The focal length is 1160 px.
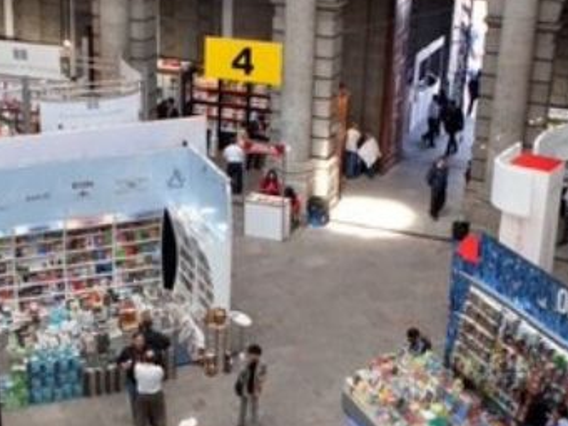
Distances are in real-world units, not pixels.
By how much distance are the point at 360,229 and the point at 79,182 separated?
855 centimetres

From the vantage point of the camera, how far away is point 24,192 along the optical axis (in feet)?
61.8

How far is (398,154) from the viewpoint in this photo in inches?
1213

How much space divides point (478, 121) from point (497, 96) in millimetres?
1088

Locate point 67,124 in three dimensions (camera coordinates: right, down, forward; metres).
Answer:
(-4.27, -1.75, 22.63)

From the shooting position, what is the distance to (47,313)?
19.6m

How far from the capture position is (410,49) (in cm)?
3093

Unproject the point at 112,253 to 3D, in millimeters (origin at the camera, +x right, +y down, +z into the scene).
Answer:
(-3033, 710, 20349)

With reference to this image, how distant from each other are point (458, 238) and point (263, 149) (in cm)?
548

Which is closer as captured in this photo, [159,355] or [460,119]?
[159,355]

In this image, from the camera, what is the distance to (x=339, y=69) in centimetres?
2733

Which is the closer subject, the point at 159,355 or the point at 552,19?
the point at 159,355

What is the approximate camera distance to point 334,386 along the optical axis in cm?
1927

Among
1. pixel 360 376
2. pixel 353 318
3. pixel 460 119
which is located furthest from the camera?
pixel 460 119

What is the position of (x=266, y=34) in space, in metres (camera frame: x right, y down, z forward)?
(-0.47, -4.57, 29.82)

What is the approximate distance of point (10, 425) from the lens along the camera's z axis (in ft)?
58.5

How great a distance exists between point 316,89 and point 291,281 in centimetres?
456

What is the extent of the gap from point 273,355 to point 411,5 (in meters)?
13.3

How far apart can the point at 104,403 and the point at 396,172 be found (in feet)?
43.6

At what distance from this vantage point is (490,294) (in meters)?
18.2

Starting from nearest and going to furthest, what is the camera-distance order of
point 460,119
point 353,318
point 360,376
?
1. point 360,376
2. point 353,318
3. point 460,119

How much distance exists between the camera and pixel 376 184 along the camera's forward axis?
94.8 feet
